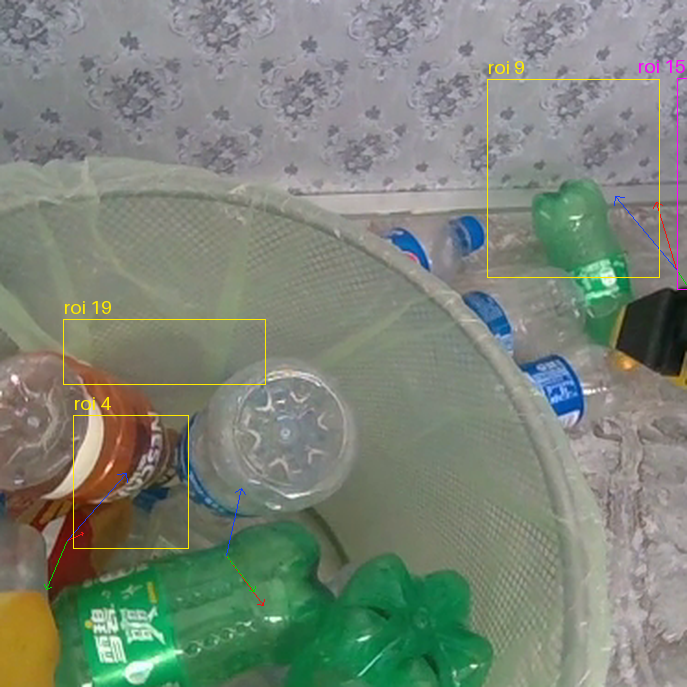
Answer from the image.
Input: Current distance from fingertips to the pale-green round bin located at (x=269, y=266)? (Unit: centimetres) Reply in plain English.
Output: The gap is 21.5 centimeters.
